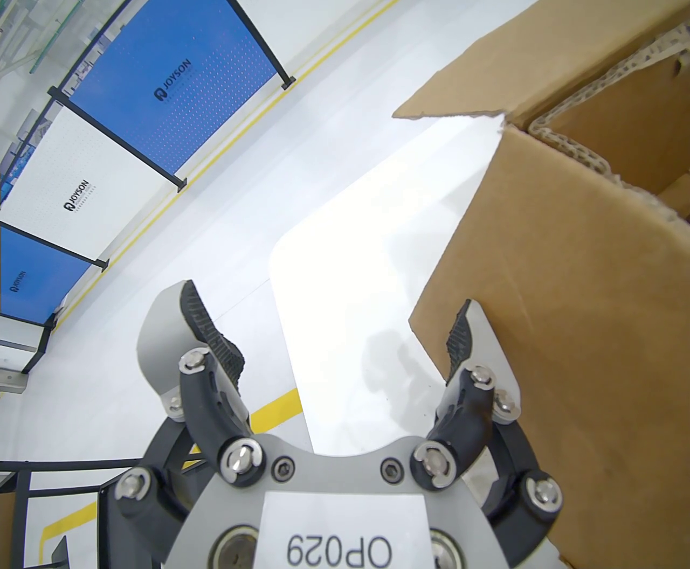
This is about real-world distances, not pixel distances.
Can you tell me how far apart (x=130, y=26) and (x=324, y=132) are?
162.4 cm

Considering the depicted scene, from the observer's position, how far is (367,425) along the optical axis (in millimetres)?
438

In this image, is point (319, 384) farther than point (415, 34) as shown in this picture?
No

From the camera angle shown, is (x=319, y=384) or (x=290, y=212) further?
(x=290, y=212)

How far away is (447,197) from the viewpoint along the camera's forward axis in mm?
533

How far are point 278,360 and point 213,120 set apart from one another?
2281mm

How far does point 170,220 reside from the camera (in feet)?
7.71

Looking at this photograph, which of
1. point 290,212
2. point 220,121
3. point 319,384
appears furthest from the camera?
point 220,121

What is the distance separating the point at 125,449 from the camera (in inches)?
60.14

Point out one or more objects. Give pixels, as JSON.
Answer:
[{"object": "cardboard box", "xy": [567, 322]}]

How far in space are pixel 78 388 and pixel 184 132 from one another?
96.35 inches

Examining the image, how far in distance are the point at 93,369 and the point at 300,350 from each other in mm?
2561

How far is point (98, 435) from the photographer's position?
5.634 feet

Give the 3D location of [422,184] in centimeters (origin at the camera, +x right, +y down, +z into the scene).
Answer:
(19.7, -23.8, 57.3)

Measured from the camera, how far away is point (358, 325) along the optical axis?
20.44 inches

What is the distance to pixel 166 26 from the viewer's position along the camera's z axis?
1689mm

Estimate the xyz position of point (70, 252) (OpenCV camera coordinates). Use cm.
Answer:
(-287.1, -41.2, 262.9)

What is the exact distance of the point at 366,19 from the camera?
1949mm
